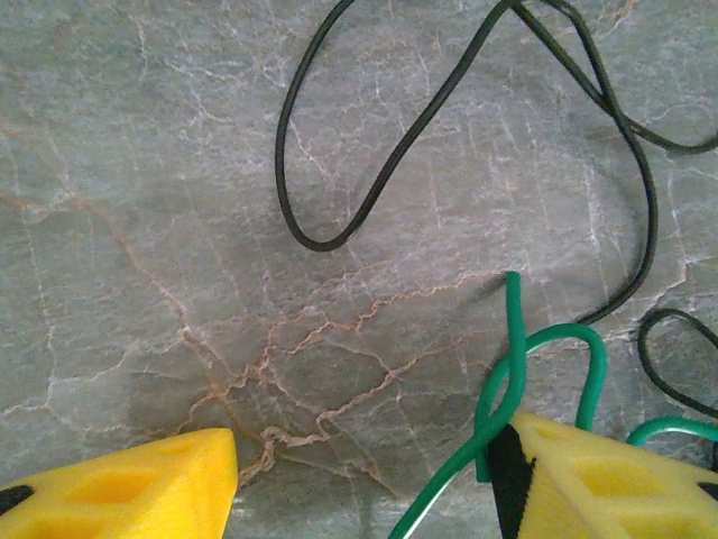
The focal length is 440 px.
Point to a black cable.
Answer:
(279,145)

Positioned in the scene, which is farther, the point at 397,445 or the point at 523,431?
the point at 397,445

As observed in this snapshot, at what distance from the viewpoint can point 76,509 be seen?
0.198 ft

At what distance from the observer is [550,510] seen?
0.208ft

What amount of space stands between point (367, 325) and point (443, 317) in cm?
1.7

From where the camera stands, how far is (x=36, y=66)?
85 mm

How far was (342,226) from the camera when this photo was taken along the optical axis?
9.5 cm

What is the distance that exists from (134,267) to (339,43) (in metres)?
0.063

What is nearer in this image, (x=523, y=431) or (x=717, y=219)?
(x=523, y=431)

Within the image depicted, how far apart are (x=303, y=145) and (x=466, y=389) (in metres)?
0.065

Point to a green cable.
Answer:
(515, 326)

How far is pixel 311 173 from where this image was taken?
9.3 centimetres

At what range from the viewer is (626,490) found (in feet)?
0.226

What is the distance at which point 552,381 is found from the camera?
0.340 feet

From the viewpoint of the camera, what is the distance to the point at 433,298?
0.323 feet

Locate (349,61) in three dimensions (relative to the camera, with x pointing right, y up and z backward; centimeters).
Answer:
(-0.1, 4.4, -9.3)

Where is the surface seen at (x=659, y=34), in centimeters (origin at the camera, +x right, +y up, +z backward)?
(7.1, 5.5, -10.1)

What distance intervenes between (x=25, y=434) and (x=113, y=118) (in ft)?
0.218
